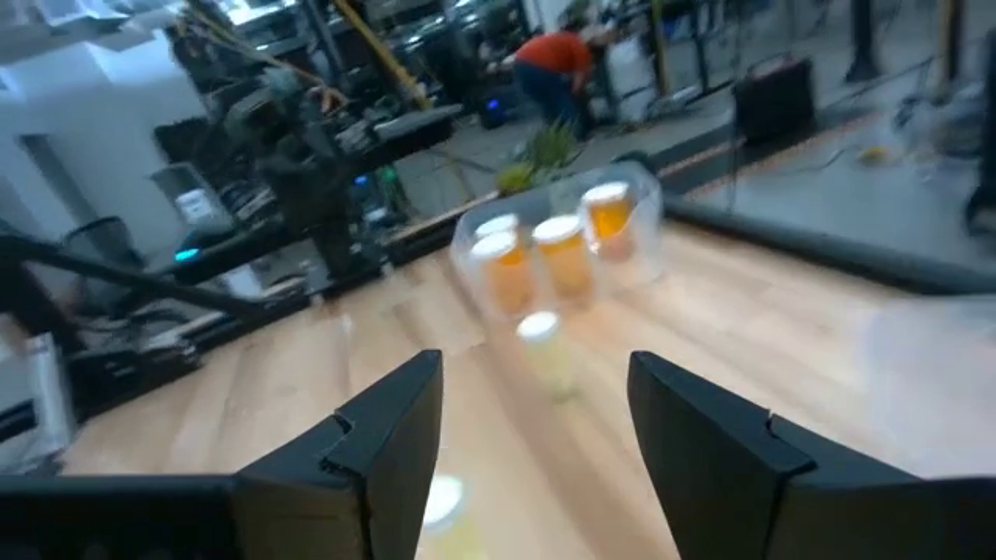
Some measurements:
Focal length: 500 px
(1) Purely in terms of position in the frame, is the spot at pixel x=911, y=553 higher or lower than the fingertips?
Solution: Lower
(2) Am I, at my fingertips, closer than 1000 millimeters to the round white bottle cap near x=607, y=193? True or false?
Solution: True
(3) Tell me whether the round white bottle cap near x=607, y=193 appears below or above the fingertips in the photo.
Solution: Above
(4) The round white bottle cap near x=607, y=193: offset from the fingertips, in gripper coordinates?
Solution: Right by 105 millimeters, down by 41 millimeters, forward by 420 millimeters
